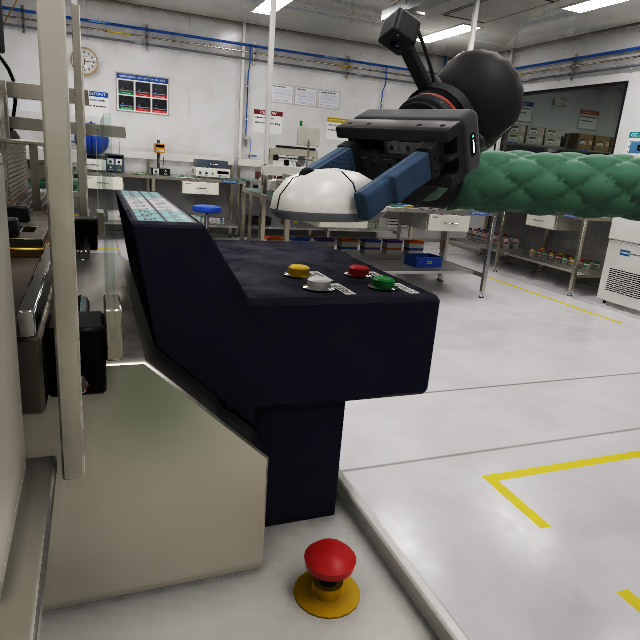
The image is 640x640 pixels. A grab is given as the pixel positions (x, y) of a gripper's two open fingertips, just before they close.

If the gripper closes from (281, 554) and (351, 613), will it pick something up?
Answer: No

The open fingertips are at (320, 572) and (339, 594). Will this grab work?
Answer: No

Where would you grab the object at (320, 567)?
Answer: [[281, 606], [369, 562]]

